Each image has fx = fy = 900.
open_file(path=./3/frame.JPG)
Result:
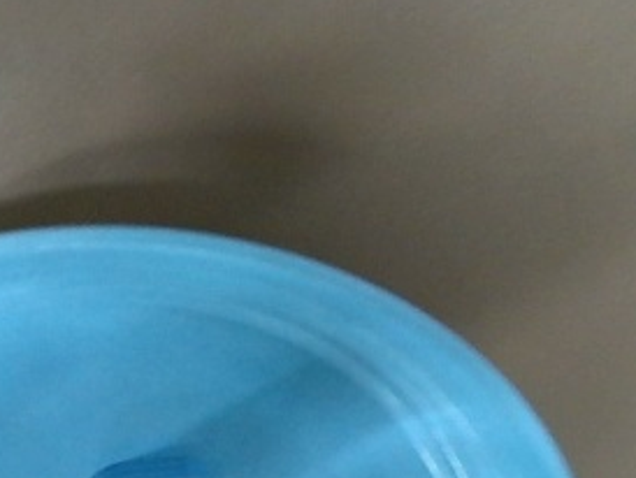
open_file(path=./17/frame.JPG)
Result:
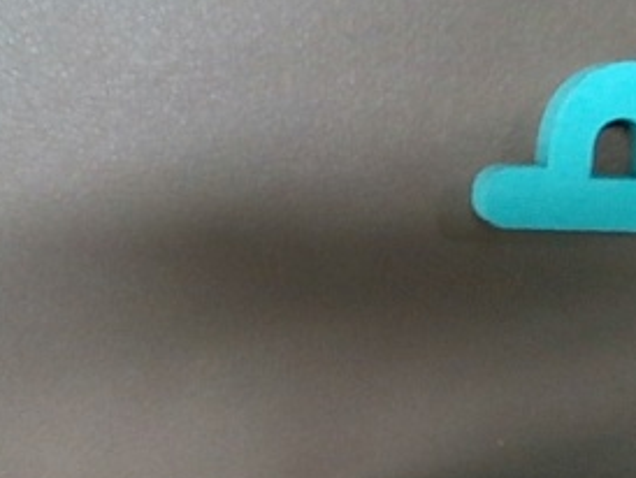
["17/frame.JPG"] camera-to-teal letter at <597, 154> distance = 14.7cm
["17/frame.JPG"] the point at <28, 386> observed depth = 14.4cm
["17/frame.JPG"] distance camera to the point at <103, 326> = 14.4cm
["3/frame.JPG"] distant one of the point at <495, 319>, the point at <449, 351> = the point at <495, 319>
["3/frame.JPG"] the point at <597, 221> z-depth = 18.1cm
